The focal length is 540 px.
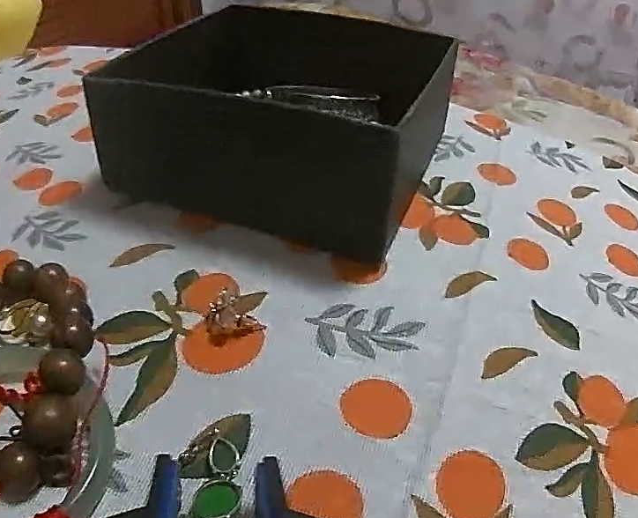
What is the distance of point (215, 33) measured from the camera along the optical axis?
0.275 meters

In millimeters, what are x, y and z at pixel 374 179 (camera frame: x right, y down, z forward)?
(18, -26, 176)

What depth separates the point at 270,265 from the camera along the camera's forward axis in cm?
19.8

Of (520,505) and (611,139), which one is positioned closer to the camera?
(520,505)

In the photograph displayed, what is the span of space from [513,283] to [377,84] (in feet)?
0.434

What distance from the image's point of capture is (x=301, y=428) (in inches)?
5.77

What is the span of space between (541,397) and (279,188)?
0.374 ft

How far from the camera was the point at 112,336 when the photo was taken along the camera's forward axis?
167 mm

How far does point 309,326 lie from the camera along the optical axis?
0.580 ft

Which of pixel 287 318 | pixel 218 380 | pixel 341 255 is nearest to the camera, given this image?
pixel 218 380

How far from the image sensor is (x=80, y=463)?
0.126 m

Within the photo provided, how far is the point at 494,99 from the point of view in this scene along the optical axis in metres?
1.076

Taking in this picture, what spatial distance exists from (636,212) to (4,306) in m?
0.299

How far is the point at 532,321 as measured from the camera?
0.610ft

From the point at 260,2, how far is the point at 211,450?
2323 millimetres

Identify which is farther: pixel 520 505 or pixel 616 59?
pixel 616 59

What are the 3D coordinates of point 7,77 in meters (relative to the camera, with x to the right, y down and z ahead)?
(-0.238, -0.155, 0.367)

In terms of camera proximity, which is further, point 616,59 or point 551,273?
point 616,59

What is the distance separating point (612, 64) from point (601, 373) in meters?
2.004

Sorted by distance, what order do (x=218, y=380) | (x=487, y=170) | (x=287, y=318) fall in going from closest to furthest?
(x=218, y=380) < (x=287, y=318) < (x=487, y=170)

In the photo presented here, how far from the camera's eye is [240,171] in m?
0.196

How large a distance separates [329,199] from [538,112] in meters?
1.033

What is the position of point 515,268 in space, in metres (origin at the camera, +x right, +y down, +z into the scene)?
(0.079, 0.002, 0.208)
